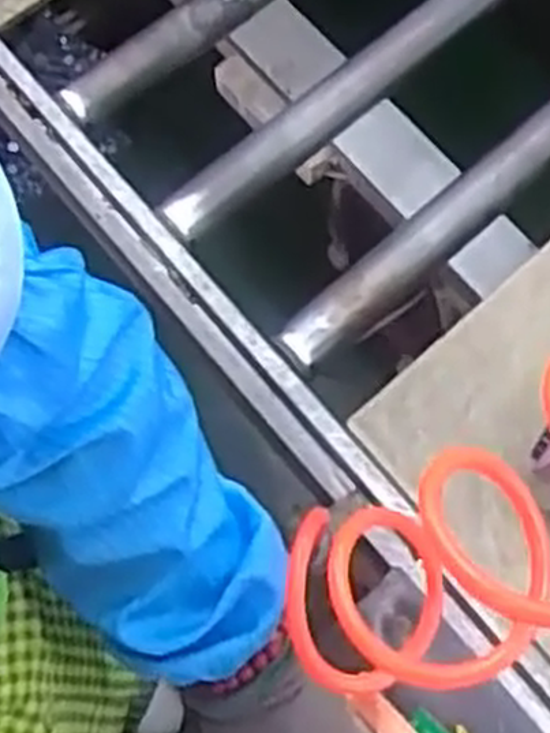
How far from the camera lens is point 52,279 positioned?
1.401ft

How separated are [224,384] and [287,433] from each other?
0.214 ft

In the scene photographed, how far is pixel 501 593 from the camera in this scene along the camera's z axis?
0.376 metres

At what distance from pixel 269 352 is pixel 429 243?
162mm

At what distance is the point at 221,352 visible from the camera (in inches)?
31.78

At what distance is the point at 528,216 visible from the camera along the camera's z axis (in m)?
1.076

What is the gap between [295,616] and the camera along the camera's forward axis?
1.707 feet

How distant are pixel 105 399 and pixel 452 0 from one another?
0.589 metres

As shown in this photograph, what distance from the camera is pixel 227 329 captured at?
80.6 centimetres

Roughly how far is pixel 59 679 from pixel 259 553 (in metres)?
0.135

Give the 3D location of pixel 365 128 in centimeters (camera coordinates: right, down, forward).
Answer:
(9.8, -25.6, 109.4)

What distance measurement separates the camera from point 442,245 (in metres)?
0.852

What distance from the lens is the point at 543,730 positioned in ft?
2.380

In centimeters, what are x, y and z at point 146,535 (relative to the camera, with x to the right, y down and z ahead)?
(-5.7, 7.3, 48.9)

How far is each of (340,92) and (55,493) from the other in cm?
50.9

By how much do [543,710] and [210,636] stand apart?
0.318 metres

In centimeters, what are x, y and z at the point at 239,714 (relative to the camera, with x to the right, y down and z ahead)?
(-1.7, 16.5, 54.5)

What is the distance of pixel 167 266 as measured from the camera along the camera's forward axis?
0.826m
